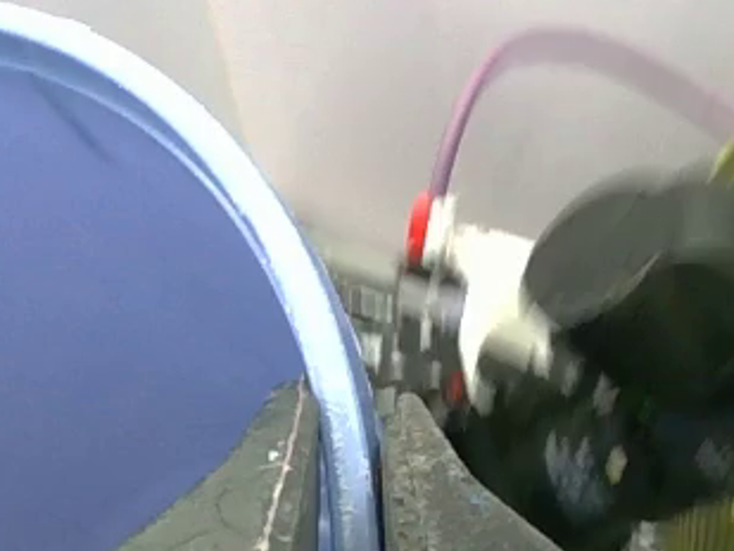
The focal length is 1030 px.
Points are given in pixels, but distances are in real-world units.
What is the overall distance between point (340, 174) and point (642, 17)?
0.35 metres

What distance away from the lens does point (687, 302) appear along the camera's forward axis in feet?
0.98

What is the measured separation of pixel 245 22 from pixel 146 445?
2.413ft

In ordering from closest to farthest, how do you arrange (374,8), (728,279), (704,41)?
(728,279), (704,41), (374,8)

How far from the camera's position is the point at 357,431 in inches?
4.90

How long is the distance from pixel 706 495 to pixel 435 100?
1.729 feet

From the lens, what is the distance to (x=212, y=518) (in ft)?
0.31

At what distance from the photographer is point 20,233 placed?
184 millimetres

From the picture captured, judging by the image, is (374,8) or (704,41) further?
(374,8)

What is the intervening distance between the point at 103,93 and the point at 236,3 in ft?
2.43

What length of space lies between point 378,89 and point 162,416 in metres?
0.69

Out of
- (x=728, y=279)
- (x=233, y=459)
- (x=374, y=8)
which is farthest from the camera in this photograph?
(x=374, y=8)

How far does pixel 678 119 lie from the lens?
712 mm

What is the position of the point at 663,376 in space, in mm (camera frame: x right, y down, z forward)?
(91, 31, 313)

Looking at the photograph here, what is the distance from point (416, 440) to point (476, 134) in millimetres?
720

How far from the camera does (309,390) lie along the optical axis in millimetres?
132

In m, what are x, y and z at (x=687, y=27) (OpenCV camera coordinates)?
(0.208, -0.161, 0.665)

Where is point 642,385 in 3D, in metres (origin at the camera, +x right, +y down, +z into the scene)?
(0.086, 0.034, 0.319)

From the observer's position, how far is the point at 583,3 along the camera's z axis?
69.3 centimetres

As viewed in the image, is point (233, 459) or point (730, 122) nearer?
point (233, 459)

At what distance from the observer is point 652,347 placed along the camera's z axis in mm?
306

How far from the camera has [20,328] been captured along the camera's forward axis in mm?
191
